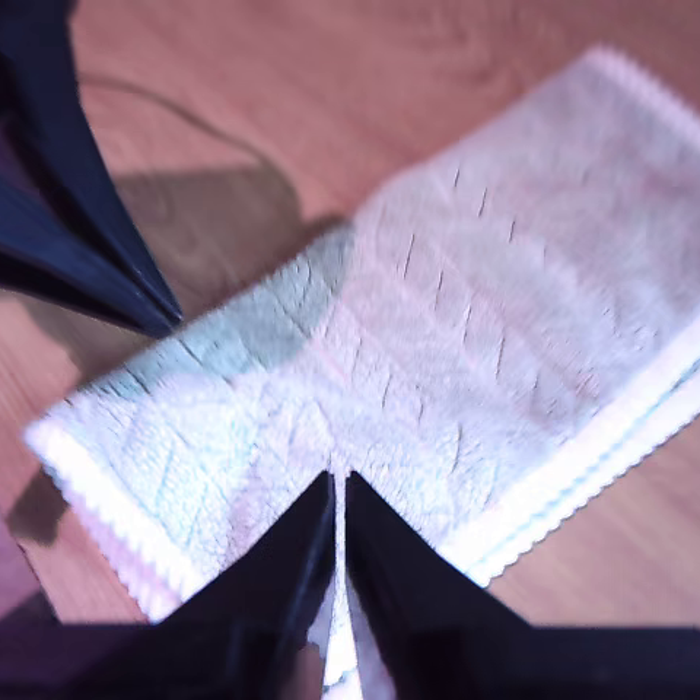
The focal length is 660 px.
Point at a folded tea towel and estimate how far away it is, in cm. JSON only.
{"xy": [467, 308], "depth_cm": 25.0}
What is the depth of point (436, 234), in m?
0.268
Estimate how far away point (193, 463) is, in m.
0.230
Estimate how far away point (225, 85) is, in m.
0.326
